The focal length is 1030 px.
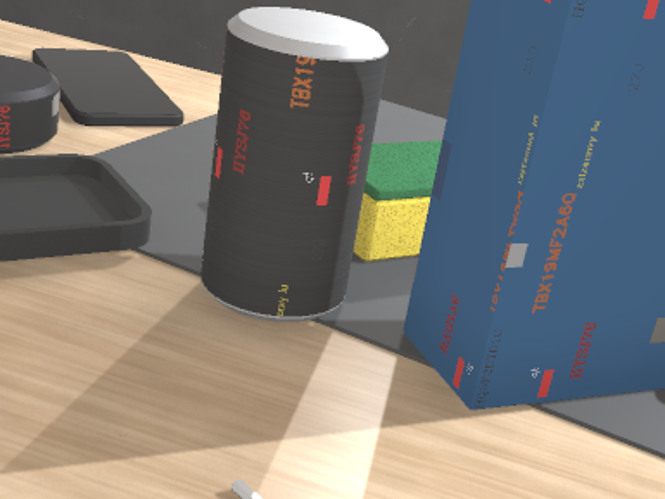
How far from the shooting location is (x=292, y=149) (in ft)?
1.337

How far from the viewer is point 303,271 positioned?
432mm

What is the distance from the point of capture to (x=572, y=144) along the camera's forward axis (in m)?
0.362

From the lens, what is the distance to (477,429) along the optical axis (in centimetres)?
39.5

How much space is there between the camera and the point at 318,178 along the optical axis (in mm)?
415

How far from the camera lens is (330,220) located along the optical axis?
427mm

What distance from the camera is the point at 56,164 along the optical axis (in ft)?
1.787

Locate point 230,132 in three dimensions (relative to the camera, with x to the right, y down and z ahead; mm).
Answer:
(-41, -47, 418)

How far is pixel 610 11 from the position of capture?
1.125 ft

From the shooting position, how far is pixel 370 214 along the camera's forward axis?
0.503 meters
